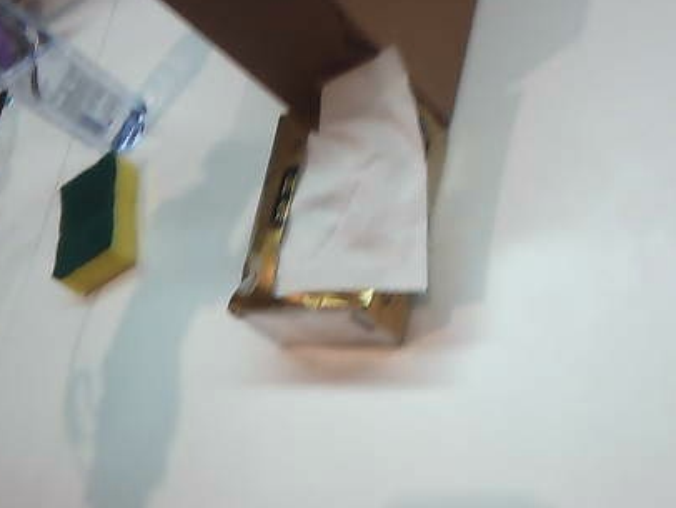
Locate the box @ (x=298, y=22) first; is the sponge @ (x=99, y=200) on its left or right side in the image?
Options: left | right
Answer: left
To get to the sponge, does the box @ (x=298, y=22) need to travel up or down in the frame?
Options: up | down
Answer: down
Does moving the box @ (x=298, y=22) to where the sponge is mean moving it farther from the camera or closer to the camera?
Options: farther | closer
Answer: farther
